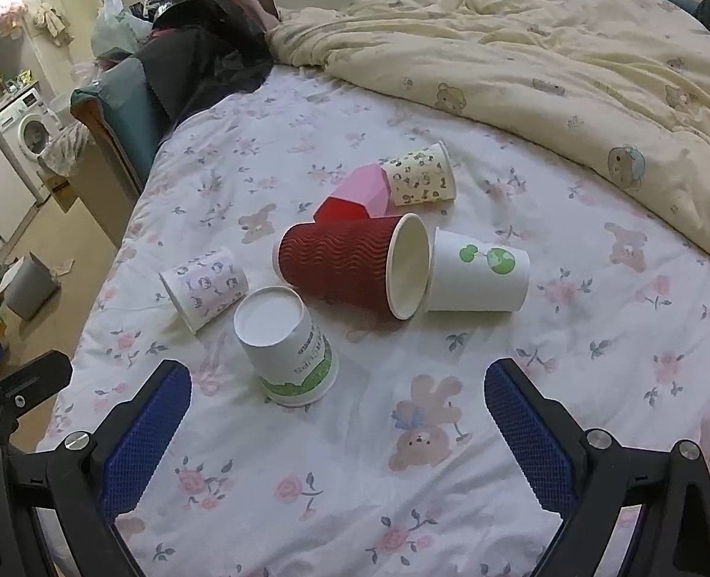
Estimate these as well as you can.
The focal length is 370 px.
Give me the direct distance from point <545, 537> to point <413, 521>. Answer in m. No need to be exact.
0.09 m
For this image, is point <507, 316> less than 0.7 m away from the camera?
yes
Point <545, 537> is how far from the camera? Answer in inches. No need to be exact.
7 in
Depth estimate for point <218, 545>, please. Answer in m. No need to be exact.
0.20 m
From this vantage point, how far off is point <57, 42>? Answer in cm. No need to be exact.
168 cm
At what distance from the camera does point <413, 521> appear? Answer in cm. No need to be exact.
20 cm
